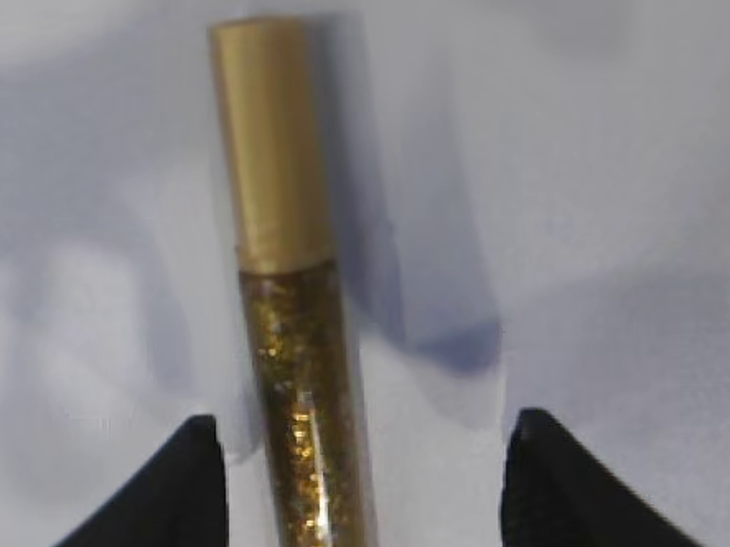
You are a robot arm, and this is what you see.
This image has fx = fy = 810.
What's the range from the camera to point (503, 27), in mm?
The camera is 107mm from point (503, 27).
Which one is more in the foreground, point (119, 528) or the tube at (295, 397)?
That's point (119, 528).
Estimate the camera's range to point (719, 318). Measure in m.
It's about 0.121m away.
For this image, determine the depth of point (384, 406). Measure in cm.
About 12.8cm.
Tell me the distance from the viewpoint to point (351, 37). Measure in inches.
Close to 4.3in.
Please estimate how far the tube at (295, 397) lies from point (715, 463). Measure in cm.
Approximately 6.9cm.
